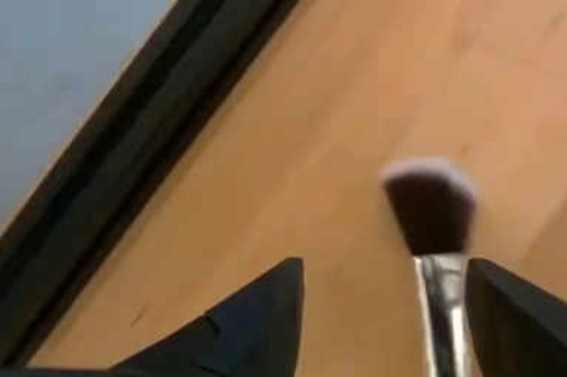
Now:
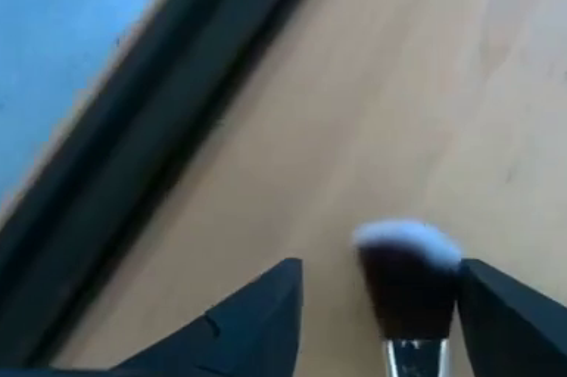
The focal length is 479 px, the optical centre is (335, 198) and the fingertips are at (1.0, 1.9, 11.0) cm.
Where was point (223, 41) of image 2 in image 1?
[235, 20]
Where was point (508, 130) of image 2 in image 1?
[474, 104]
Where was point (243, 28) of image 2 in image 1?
[253, 9]
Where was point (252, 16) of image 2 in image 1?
out of view
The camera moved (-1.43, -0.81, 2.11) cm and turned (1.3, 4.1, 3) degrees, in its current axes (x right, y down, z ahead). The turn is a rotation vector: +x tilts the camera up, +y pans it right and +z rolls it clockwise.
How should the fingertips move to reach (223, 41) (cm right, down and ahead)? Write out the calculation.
In image 1: (235, 20)
Lens distortion: small
Without the rotation = (235, 20) rotated by (-1.3, -4.1, -3) degrees = (191, 36)
Shift in x = 191 - 223 = -32 px
Pixels from centre = 191 - 335 = -144 px
Depth = (focal length * move right - pixels from centre * move ahead) / shift = (479 * (-1.43) - (-144) * 2.11) / (-32) = (-684.97 - (-303.84)) / (-32) = -381.13 / (-32) = 11.9 cm
Right of the camera = (x - centre x) * depth / focal length = (223 - 335) * 11.9 / 479 = -2.8 cm
Down from the camera = (y - centre y) * depth / focal length = (41 - 198) * 11.9 / 479 = -3.9 cm
From the fingertips = (right, down, depth) - fingertips = (-2.8, -3.9, 11.9) - (1.0, 1.9, 11.0) = (-3.8, -5.8, 0.9) cm
Between the fingers? no
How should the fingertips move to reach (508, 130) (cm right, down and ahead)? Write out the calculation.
In image 1: (474, 104)
Lens distortion: small
Without the rotation = (474, 104) rotated by (-1.3, -4.1, -3) degrees = (432, 111)
Shift in x = 432 - 508 = -76 px
Pixels from centre = 432 - 335 = 97 px
Depth = (focal length * move right - pixels from centre * move ahead) / shift = (479 * (-1.43) - 97 * 2.11) / (-76) = (-684.97 - 204.67) / (-76) = -889.64 / (-76) = 11.7 cm
Right of the camera = (x - centre x) * depth / focal length = (508 - 335) * 11.7 / 479 = 4.2 cm
Down from the camera = (y - centre y) * depth / focal length = (130 - 198) * 11.7 / 479 = -1.7 cm
From the fingertips = (right, down, depth) - fingertips = (4.2, -1.7, 11.7) - (1.0, 1.9, 11.0) = (3.2, -3.6, 0.7) cm
Between the fingers? no
